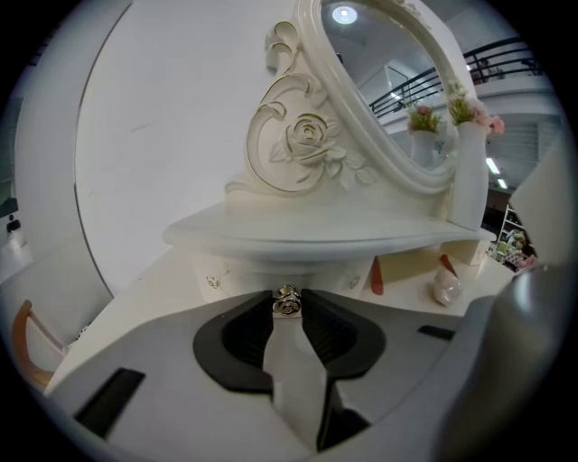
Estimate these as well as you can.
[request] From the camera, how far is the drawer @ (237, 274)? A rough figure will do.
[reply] 0.10 m.
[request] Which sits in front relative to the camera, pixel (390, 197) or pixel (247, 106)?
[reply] Pixel (247, 106).
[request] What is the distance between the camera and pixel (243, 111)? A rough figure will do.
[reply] 0.15 m.
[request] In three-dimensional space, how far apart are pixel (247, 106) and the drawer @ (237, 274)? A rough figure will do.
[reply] 0.22 m.
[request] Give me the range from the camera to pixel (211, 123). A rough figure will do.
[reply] 0.16 m.
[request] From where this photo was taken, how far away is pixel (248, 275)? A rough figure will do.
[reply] 0.10 m.
